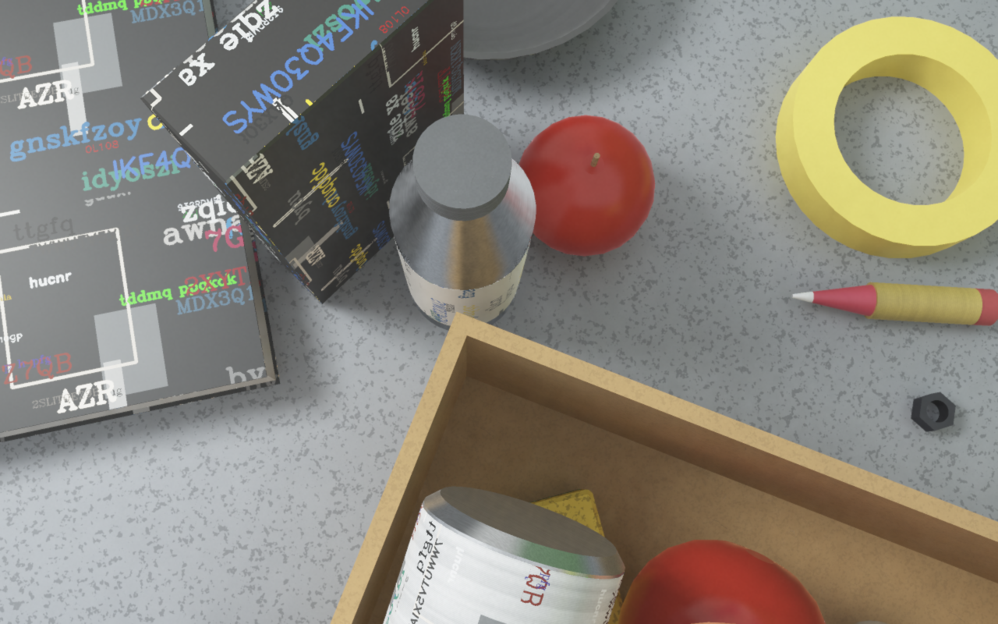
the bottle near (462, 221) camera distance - 29 cm
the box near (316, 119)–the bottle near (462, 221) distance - 5 cm
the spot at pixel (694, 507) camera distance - 41 cm
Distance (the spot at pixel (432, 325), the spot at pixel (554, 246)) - 7 cm
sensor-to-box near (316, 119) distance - 26 cm
